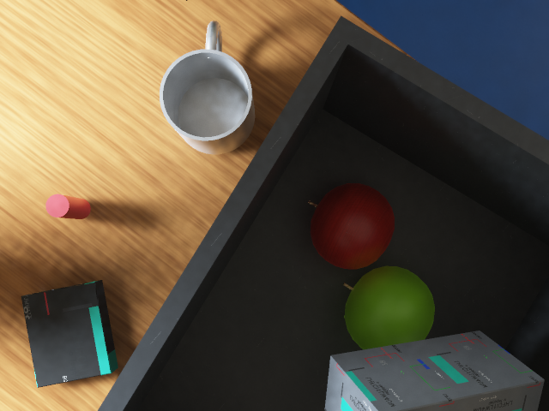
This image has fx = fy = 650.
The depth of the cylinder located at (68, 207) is 570 millimetres.
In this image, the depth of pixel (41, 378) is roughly 602 millimetres.
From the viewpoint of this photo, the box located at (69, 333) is 604 millimetres away.
